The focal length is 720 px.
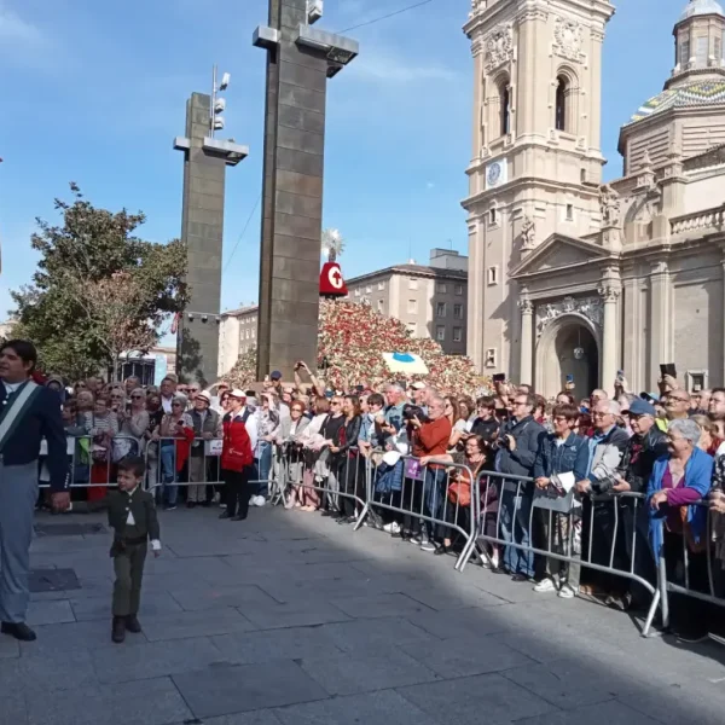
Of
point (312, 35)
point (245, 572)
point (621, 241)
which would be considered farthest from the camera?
point (621, 241)

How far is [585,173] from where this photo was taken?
1699 inches

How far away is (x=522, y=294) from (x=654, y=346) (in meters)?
9.34

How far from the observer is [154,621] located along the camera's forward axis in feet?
17.7

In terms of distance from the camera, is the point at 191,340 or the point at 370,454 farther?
the point at 191,340

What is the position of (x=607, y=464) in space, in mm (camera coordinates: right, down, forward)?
(2161, 902, 6398)

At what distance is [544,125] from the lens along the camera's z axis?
136ft

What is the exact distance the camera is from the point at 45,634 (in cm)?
503

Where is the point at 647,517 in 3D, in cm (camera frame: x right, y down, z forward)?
(230, 126, 586)

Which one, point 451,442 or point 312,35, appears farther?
point 312,35

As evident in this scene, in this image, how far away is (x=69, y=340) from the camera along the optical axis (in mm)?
20688

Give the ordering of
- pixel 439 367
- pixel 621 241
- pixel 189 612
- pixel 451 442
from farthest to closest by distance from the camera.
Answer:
pixel 621 241 > pixel 439 367 > pixel 451 442 > pixel 189 612

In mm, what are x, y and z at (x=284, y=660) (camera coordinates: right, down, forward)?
(-504, 1927, 4688)

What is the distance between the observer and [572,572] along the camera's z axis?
6629mm

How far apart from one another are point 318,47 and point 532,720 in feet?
49.4

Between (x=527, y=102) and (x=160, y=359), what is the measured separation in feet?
81.8

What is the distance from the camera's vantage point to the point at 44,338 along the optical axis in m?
21.4

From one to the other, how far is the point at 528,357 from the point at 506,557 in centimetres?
3261

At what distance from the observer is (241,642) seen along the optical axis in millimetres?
5004

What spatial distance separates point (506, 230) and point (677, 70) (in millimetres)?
17011

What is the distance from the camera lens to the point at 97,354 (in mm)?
21406

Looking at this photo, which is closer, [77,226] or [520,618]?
[520,618]

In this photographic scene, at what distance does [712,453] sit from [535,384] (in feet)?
109
